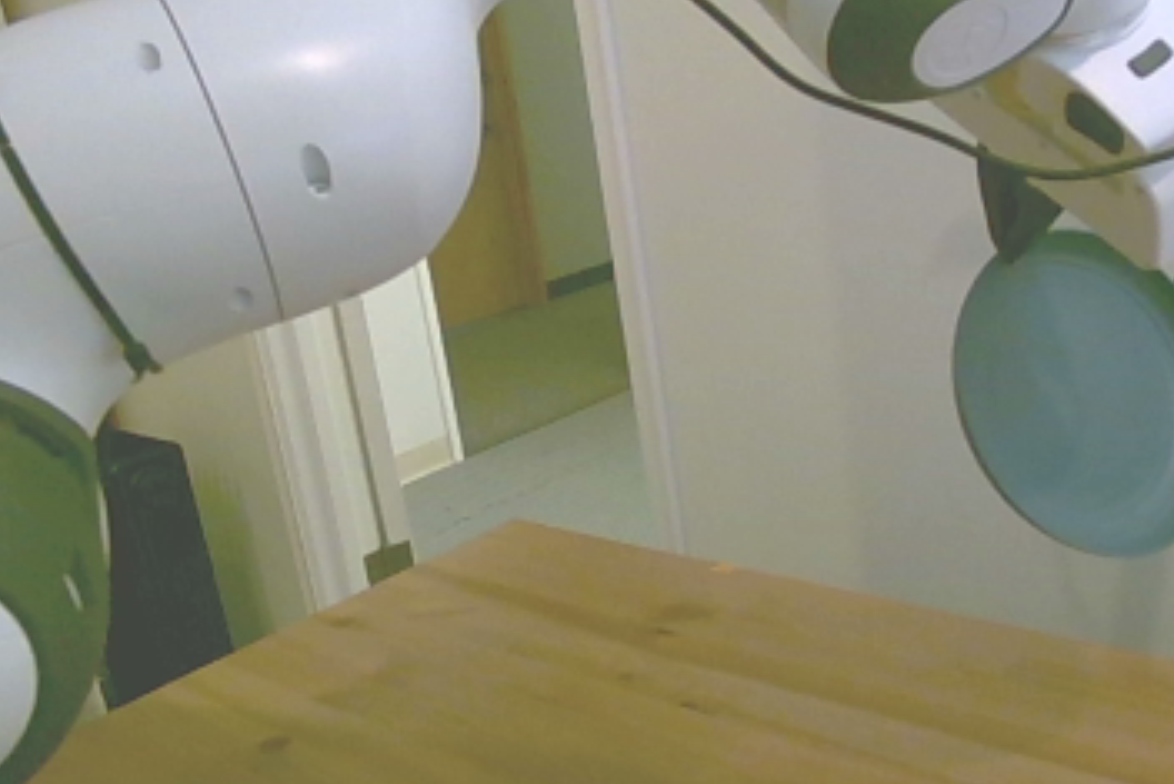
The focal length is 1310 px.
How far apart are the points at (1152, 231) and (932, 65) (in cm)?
16.9
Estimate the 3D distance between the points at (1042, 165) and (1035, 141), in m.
0.014
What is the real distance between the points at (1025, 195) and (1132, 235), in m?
0.083
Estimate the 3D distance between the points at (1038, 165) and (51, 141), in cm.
45.0
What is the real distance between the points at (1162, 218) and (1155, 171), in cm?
2.6
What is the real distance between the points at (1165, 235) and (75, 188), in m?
0.447
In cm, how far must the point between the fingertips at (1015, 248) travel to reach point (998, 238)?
2.1
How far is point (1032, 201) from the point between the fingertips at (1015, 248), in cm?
7.2
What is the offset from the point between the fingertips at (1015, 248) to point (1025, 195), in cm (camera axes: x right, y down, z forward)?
-1.1, -2.1, -6.9
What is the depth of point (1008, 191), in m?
0.698
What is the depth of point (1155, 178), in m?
0.567
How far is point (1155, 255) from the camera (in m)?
0.608
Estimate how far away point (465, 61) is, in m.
0.408
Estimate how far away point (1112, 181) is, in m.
0.604
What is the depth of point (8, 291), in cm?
35.3
